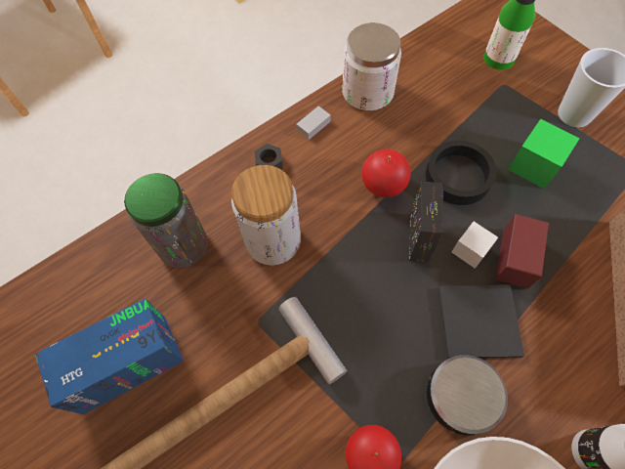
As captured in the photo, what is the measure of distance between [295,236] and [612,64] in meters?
0.513

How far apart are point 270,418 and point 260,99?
4.608 ft

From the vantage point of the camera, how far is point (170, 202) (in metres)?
0.541

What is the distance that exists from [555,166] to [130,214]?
541 mm

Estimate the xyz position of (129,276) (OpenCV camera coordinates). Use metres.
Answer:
(-0.245, 0.056, 0.650)

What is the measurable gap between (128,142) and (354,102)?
1.193 m

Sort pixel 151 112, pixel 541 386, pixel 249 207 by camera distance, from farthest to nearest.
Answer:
pixel 151 112
pixel 541 386
pixel 249 207

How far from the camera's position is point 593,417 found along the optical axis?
560 mm

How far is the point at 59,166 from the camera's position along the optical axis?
1.663 meters

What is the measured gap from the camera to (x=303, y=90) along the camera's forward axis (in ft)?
5.858

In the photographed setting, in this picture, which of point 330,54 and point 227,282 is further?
point 330,54

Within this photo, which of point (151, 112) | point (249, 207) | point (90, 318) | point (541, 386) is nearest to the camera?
point (249, 207)

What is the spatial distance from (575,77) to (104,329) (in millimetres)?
698

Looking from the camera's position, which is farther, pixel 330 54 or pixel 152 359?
pixel 330 54

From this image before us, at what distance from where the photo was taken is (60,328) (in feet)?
2.035

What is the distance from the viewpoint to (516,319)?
603mm

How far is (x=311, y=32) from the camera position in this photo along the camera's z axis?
1913 millimetres

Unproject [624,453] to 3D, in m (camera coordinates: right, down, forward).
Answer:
(0.299, 0.210, 0.465)

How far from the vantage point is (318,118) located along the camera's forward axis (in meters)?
0.738

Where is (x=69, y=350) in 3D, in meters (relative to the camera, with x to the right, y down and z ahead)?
(-0.264, 0.126, 0.530)

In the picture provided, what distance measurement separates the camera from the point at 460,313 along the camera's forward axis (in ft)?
1.995

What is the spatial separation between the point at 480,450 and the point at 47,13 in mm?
2255
